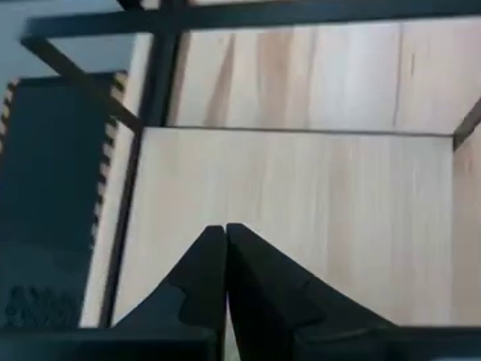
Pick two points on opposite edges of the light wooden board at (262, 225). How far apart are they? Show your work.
Actual size ≈ 19.2 cm
Endpoints: (131, 223), (450, 229)
Size in the image = √((450 − 131)² + (229 − 223)²) = 319 px
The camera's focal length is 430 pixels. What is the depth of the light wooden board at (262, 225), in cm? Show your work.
Depth = focal length × actual size ÷ size in the image = 430 × 19.2 ÷ 319 = 25.9 cm
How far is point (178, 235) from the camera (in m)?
0.281
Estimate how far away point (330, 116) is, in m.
0.316
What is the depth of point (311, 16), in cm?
15.2
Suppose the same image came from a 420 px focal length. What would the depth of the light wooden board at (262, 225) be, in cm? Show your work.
Depth = focal length × actual size ÷ size in the image = 420 × 19.2 ÷ 319 = 25.3 cm
